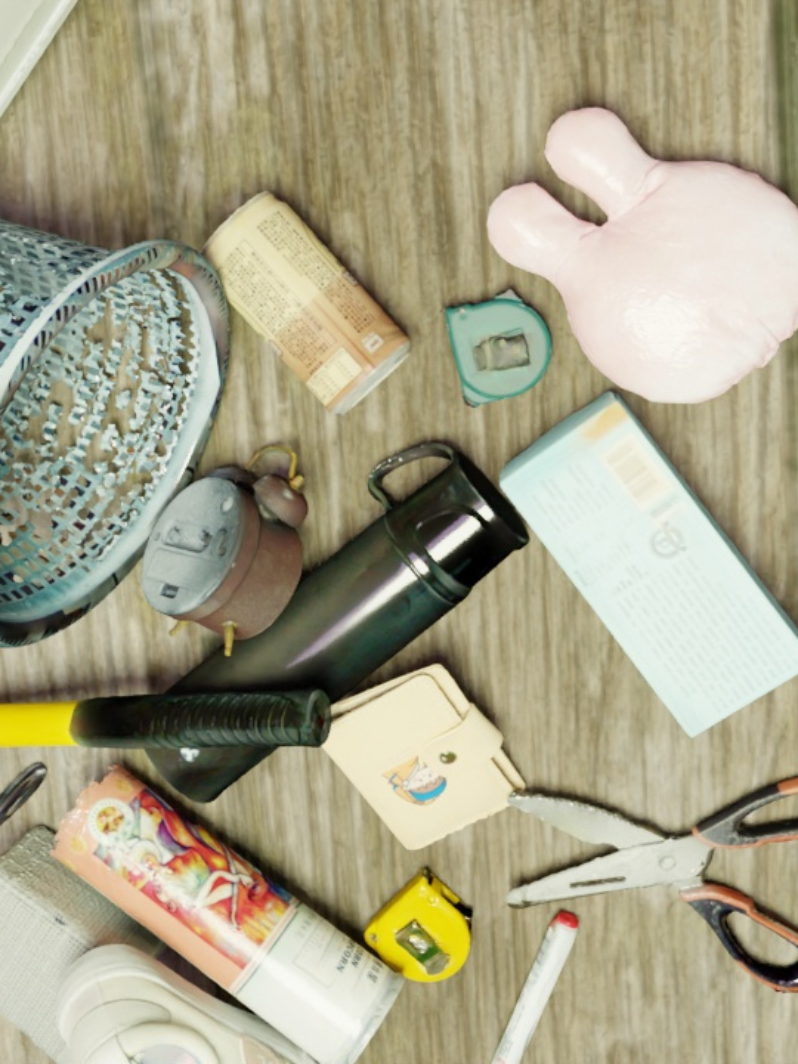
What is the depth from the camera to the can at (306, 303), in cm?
73.2
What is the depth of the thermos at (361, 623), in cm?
77.0
